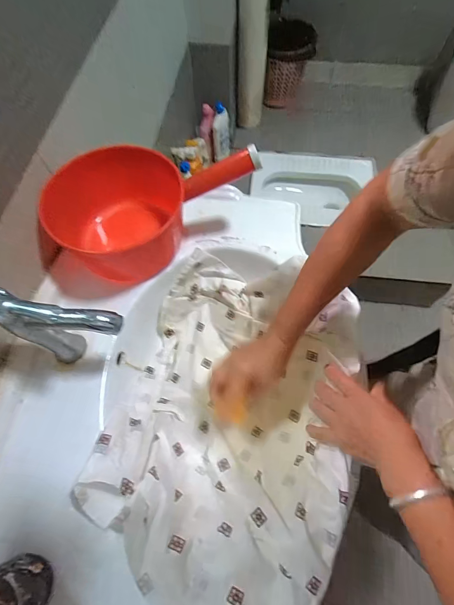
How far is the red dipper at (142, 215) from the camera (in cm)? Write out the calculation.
Endpoints: (59, 169), (259, 167)
Actual size: about 30.7 cm
Size in pixels = sqrt((259 - 59)^2 + (169 - 167)^2) = 200 px
Focal length: about 320 px
Depth = focal length * actual size / size in pixels = 320 * 30.7 / 200 = 49.1 cm
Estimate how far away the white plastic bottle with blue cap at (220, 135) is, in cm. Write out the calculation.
Endpoints: (219, 102), (221, 159)
Actual size: about 23.0 cm
Size in pixels = sqrt((221 - 219)^2 + (159 - 102)^2) = 57 px
Depth = focal length * actual size / size in pixels = 320 * 23.0 / 57 = 129.1 cm
